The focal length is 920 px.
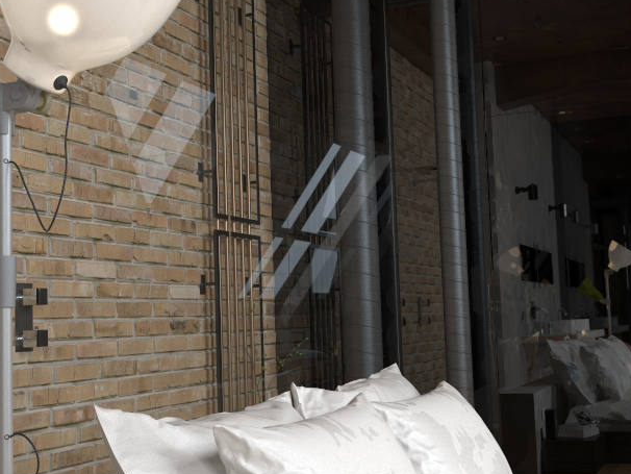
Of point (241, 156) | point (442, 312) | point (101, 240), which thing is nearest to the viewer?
point (101, 240)

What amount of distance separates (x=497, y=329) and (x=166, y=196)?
105 inches

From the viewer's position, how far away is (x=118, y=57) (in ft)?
4.50

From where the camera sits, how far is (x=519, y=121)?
15.4 ft

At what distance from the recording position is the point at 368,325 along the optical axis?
11.9ft

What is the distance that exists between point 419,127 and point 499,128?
44 centimetres

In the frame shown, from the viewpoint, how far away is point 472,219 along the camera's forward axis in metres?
4.77

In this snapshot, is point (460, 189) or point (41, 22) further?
point (460, 189)

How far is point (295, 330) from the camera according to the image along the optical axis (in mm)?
3048

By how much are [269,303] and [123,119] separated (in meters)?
0.85

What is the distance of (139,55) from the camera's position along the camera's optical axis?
2.35m

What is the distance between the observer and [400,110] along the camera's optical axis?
16.3 feet

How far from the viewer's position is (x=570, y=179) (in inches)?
180

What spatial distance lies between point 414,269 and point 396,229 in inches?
9.4

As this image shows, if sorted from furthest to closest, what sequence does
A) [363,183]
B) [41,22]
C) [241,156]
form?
[363,183]
[241,156]
[41,22]

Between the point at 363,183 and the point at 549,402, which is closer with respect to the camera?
the point at 363,183

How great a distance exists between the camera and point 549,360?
4546 millimetres

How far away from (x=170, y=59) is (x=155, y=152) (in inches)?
10.7

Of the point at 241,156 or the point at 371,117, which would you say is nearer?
the point at 241,156

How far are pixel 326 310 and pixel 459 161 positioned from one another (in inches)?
63.5

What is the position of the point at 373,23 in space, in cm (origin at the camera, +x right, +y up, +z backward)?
(25, 91, -394)

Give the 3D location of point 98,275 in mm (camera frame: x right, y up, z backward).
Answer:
(-493, -88, -2147)

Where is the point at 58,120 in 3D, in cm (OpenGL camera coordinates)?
(-56, 25, -206)
